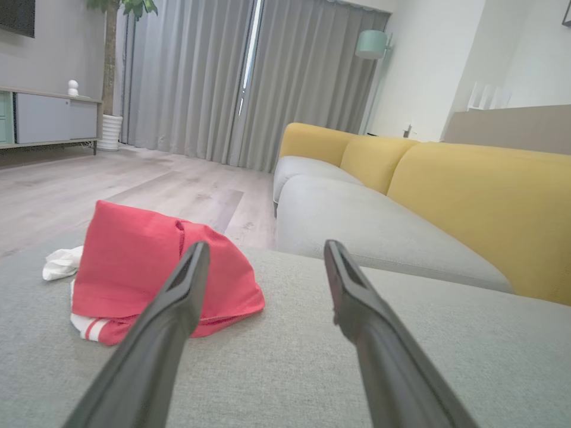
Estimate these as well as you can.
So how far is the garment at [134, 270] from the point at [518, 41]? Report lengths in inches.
About 93.5 in.

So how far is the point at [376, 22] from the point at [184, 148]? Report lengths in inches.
About 106.8 in.

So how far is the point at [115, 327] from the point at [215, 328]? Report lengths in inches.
About 3.4 in.

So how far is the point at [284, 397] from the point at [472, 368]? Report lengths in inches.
About 8.1 in.

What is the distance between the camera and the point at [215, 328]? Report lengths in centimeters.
About 26.3 cm.

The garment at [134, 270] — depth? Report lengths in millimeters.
About 230 mm.

